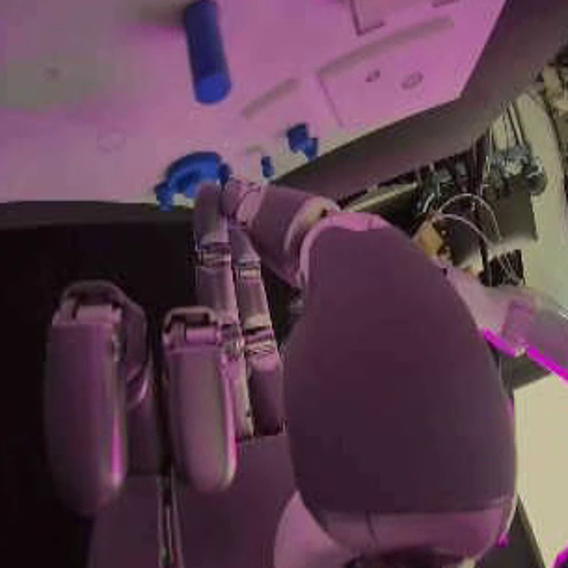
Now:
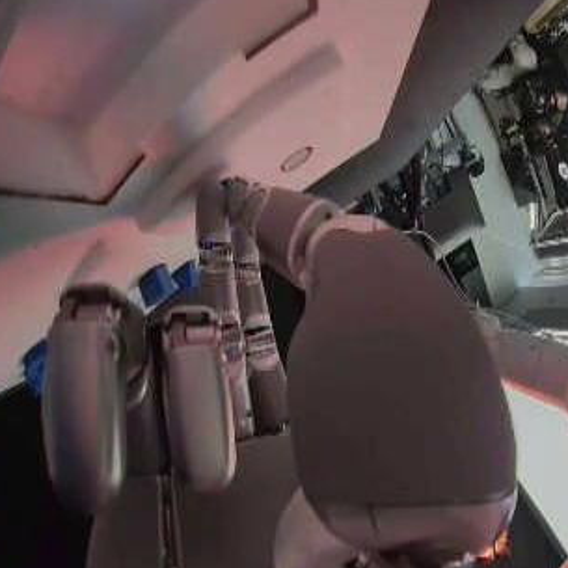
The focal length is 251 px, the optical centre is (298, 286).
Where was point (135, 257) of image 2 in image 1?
[301, 103]
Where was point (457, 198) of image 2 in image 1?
[514, 204]
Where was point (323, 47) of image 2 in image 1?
[446, 14]
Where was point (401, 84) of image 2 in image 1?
[480, 54]
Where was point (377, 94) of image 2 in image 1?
[465, 55]
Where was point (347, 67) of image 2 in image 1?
[455, 25]
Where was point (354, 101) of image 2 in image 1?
[452, 54]
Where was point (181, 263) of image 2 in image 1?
[311, 135]
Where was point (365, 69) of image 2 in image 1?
[462, 35]
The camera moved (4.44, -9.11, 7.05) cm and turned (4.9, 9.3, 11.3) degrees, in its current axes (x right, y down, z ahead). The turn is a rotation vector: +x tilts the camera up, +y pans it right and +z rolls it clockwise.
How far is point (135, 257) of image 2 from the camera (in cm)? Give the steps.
Same point in image 1: (301, 103)
Lens distortion: too large to triangulate
Estimated depth ≈ 13.1 cm
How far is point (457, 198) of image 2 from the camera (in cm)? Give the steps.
Same point in image 1: (514, 204)
Lens distortion: too large to triangulate
Estimated depth ≈ 128.2 cm
